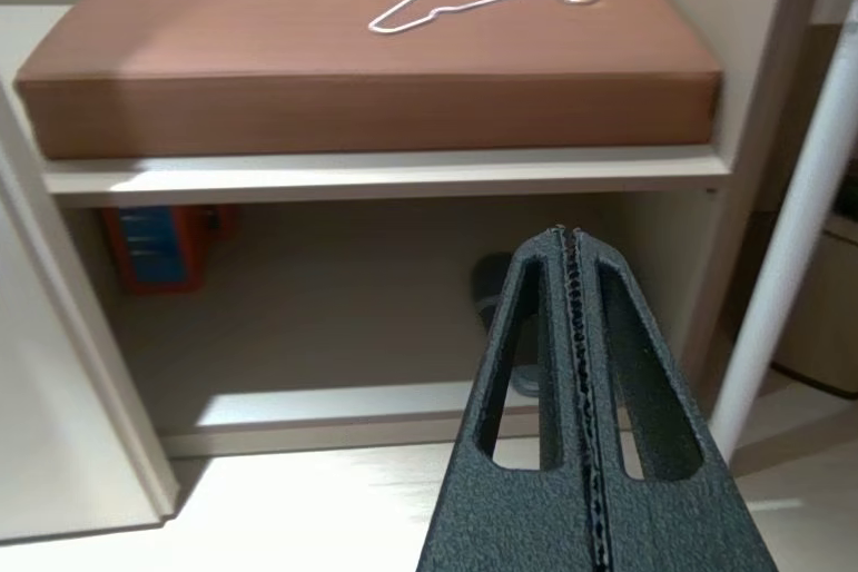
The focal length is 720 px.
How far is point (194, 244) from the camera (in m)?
1.084
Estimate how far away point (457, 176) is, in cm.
72.0
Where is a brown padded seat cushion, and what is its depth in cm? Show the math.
Location: (282, 36)
Opposite edges: (36, 51), (699, 34)
Size in pixels = sqrt((699 - 36)^2 + (51 - 34)^2) = 663 px
Physical size ≈ 67.4 cm
Depth = focal length * physical size / size in pixels = 720 * 67.4 / 663 = 73.2 cm
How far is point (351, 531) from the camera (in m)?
0.881
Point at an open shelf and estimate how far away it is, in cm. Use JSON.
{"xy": [382, 173], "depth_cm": 72.2}
